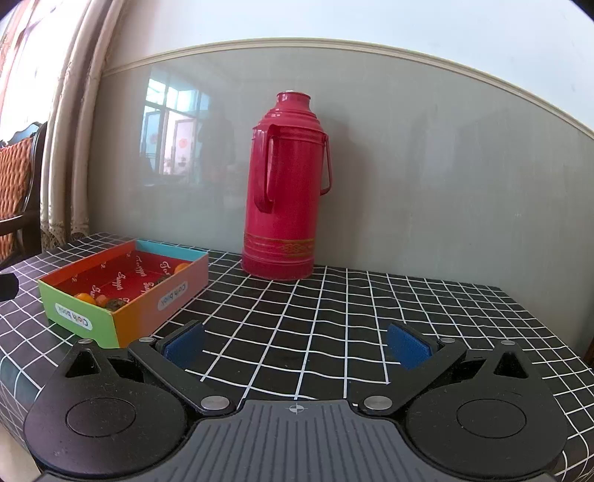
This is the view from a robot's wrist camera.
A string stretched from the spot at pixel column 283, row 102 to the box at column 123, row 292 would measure 450 millimetres.
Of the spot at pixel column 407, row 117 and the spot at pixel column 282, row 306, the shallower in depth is the spot at pixel column 282, row 306.
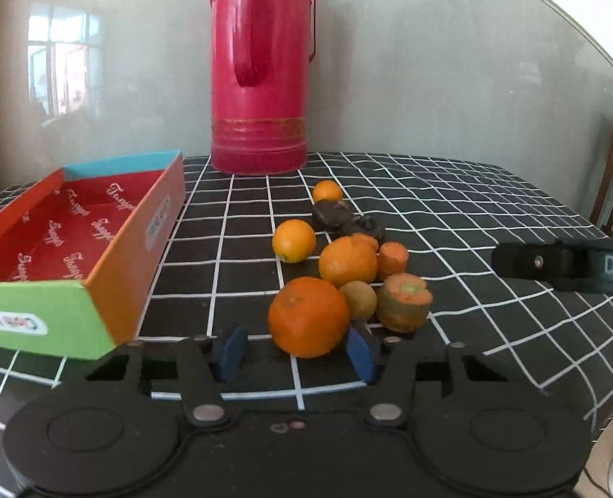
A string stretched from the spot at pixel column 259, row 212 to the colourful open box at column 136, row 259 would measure 159 millimetres.
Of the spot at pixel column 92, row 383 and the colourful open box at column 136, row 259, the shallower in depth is the spot at pixel column 92, row 383.
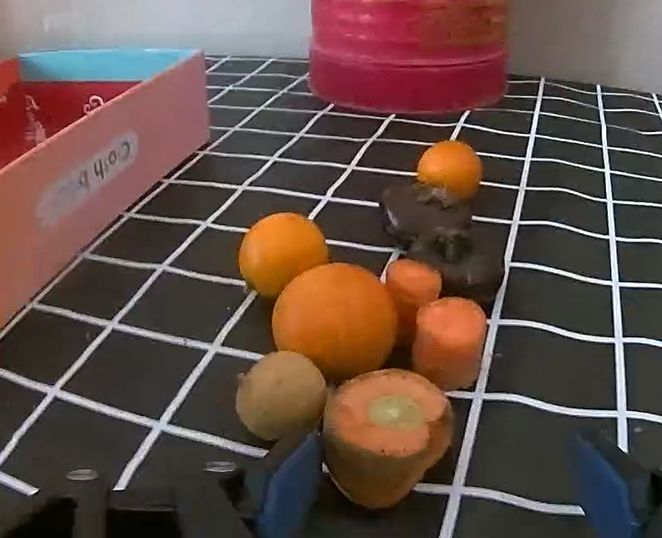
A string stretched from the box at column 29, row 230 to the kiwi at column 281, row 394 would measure 146 millimetres.
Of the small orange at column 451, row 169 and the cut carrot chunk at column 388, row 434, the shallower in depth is the cut carrot chunk.
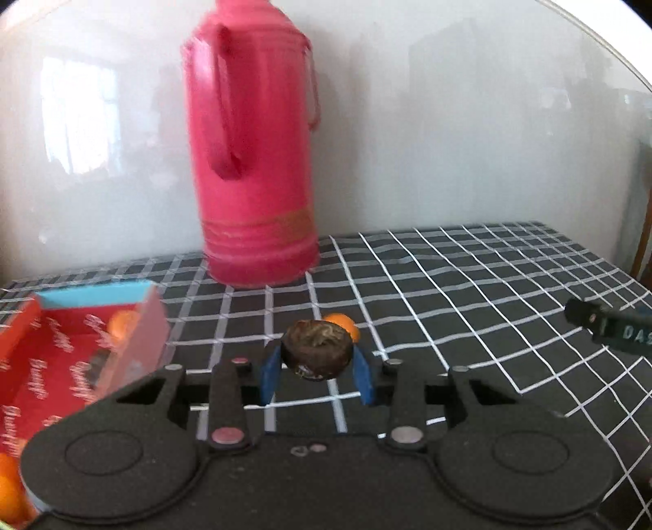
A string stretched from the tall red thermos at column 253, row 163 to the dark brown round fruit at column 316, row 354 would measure 230 millimetres.
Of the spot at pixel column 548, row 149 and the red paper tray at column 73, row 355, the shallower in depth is the red paper tray at column 73, row 355.
